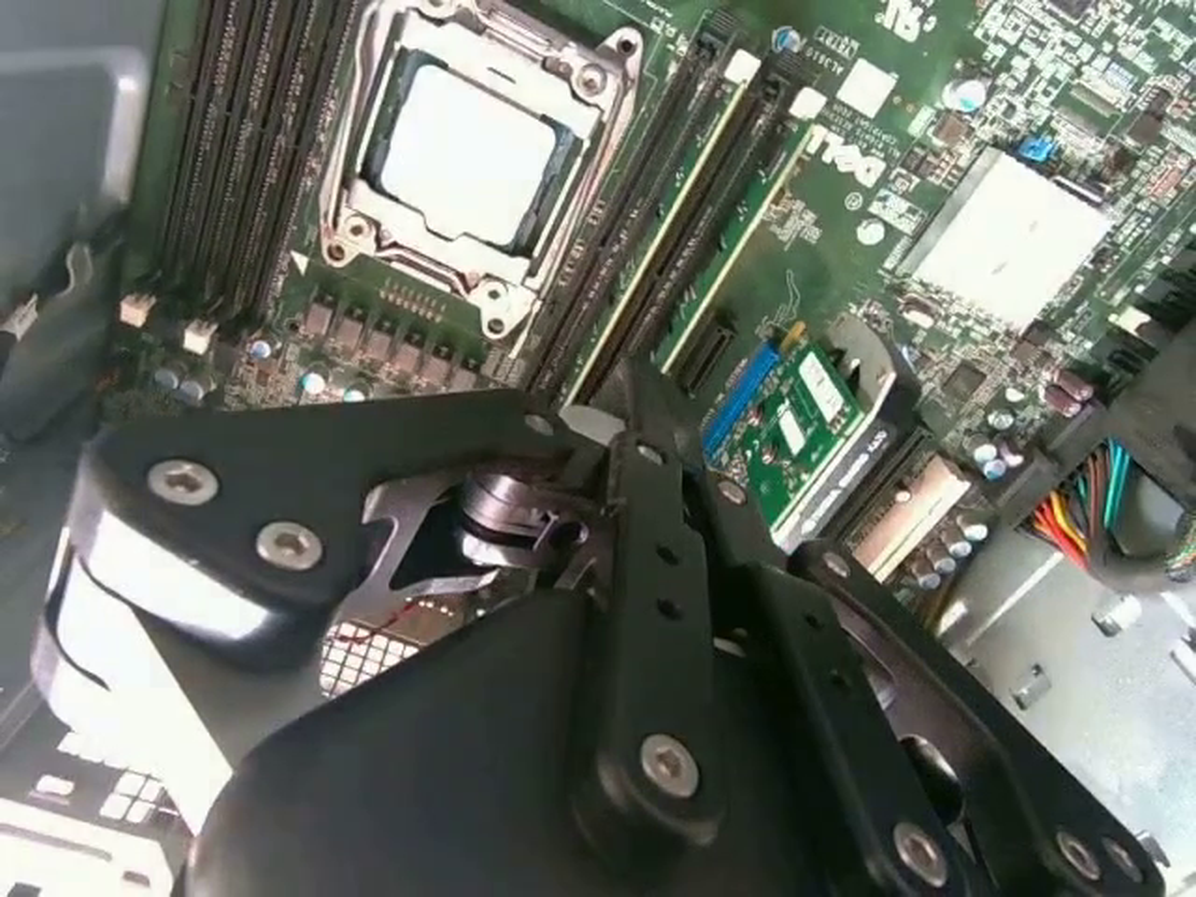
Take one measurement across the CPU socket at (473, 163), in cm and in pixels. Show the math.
Actual span ≈ 7.9 cm
Edges: (335, 131), (597, 192)
Span in pixels = √((597 − 335)² + (192 − 131)²) = 269 px
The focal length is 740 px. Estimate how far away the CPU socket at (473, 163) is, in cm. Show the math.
Depth = focal length × actual span ÷ span in pixels = 740 × 7.9 ÷ 269 = 21.7 cm
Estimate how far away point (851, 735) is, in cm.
7.8
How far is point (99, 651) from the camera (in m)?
0.075
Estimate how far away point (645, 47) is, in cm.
20.7
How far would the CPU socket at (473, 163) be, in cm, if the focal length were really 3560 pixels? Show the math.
Depth = focal length × actual span ÷ span in pixels = 3560 × 7.9 ÷ 269 = 104.6 cm
